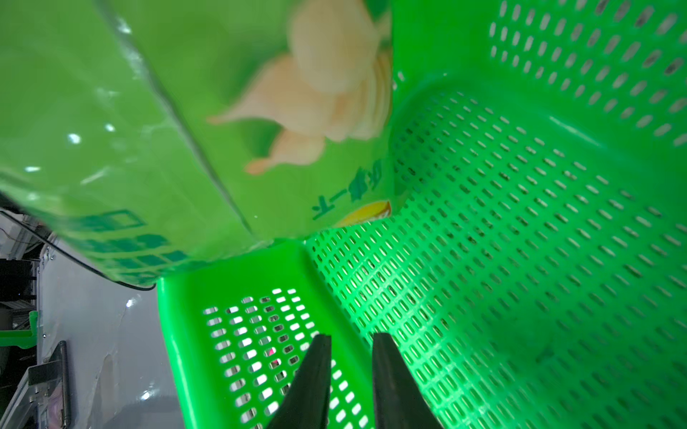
Question: What's the camera depth reading for the green basket located at [521, 280]? Use a full sentence.
Answer: From the look of it, the green basket located at [521, 280] is 13.6 cm from the camera.

Question: How far should you strafe to line up with the green basket located at [521, 280]? Use a full sentence.
Answer: The side offset from the fingertips to the green basket located at [521, 280] works out to 9.9 cm to the right.

